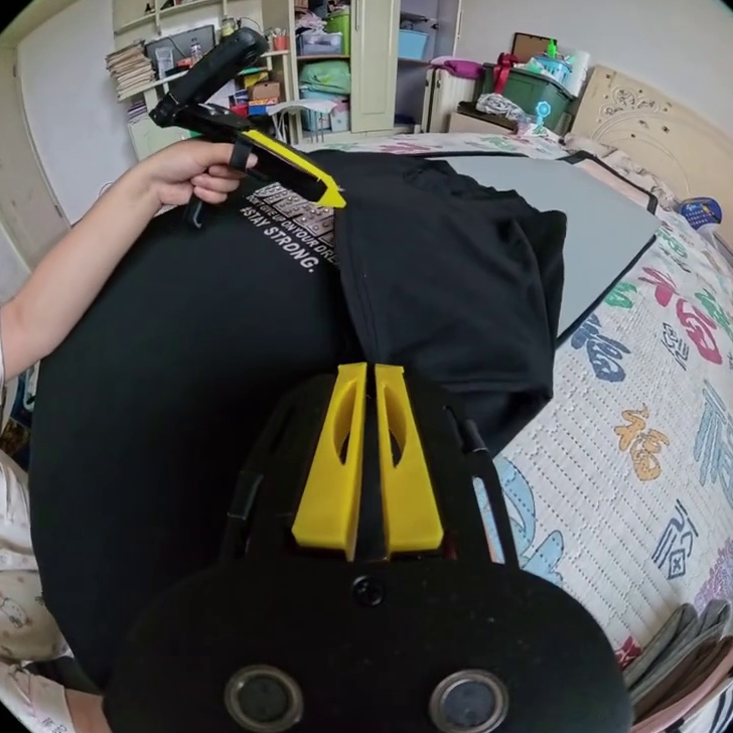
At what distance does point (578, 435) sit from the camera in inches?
9.91

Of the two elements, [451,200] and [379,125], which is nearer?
[451,200]

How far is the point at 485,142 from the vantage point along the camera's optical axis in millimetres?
1076

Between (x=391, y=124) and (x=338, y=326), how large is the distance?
12.816 feet

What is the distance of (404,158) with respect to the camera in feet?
2.167

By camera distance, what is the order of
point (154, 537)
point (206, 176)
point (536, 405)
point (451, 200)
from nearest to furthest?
point (154, 537), point (536, 405), point (206, 176), point (451, 200)

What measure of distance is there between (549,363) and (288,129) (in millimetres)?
3413

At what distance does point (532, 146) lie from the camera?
3.949ft

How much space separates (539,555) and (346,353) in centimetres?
27.5

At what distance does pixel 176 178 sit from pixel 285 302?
287mm

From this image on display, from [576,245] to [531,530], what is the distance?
56.0 centimetres

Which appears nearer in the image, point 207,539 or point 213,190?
point 207,539

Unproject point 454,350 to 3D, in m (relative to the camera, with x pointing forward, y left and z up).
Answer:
(0.286, -0.092, 0.017)

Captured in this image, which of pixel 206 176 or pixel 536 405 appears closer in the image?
pixel 536 405

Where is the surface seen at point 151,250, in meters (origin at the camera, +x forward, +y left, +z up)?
(0.414, 0.399, 0.219)

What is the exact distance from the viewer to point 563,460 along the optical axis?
24.0 cm

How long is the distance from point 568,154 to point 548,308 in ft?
6.229

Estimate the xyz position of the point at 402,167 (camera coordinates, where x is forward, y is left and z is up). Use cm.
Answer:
(61.9, -8.9, 50.6)

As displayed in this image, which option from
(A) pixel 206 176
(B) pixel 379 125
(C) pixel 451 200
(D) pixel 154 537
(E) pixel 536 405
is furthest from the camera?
(B) pixel 379 125

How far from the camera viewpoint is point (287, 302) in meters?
0.334

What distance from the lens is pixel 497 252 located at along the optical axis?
0.381 meters

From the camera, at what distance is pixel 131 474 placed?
0.706 feet

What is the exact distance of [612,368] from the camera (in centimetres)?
29.6
